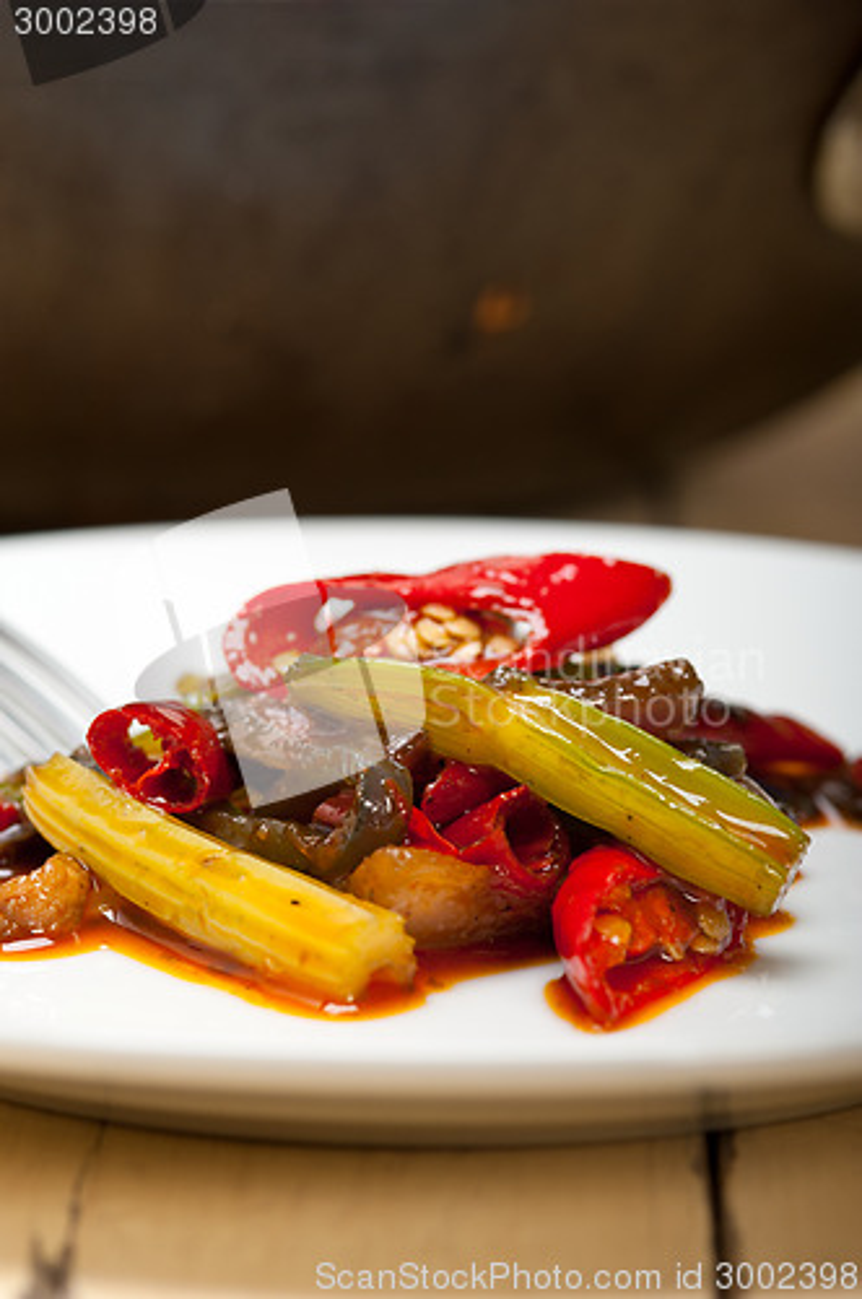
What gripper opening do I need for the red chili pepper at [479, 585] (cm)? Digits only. 1.2
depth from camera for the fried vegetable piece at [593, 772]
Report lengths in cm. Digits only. 24.7
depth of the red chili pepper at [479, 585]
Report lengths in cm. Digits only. 28.6
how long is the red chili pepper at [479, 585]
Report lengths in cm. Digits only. 5.2
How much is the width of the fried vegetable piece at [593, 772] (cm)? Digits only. 1.1
